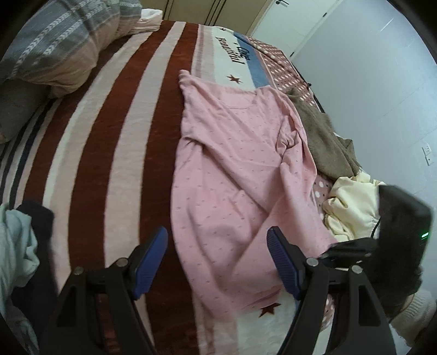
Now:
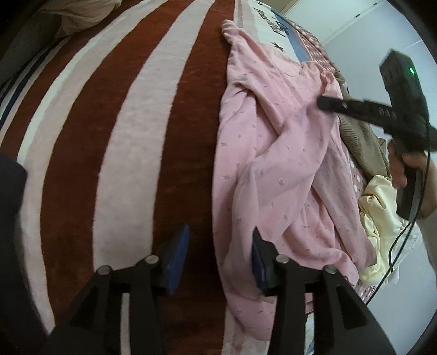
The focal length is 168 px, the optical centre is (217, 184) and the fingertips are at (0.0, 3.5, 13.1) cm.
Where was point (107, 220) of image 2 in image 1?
[112, 240]
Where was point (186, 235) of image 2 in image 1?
[159, 243]
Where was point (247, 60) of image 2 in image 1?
[195, 111]
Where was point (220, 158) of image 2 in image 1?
[174, 196]
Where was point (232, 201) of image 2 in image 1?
[185, 222]
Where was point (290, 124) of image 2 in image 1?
[234, 157]
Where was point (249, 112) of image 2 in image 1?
[195, 158]
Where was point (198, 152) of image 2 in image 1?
[162, 193]
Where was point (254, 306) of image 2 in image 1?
[211, 293]
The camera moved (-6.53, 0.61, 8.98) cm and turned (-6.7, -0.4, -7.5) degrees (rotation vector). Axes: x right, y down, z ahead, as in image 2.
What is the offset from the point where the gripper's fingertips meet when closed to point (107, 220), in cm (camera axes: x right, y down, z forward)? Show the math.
In image 1: (112, 240)
Lens distortion: too large to triangulate
Depth ≈ 12.5 cm
Right of the camera ≈ -9.8 cm
Down from the camera ≈ 3.2 cm
Offset = (right, down, depth) - fingertips = (-9.8, 3.2, 12.5) - (0.0, 3.5, 13.1) = (-9.8, -0.3, -0.6) cm
Between the fingers? no
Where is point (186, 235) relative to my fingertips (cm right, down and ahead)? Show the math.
In image 1: (159, 243)
Lens distortion: too large to triangulate
Depth ≈ 11.1 cm
Right of the camera = (x - centre x) · depth / focal length = (186 - 217) · 11.1 / 168 = -2.0 cm
Down from the camera = (y - centre y) · depth / focal length = (235 - 184) · 11.1 / 168 = 3.4 cm
Offset = (right, down, depth) - fingertips = (-2.0, 3.4, 11.1) - (0.0, 3.5, 13.1) = (-2.0, -0.1, -2.0) cm
Between the fingers? maybe
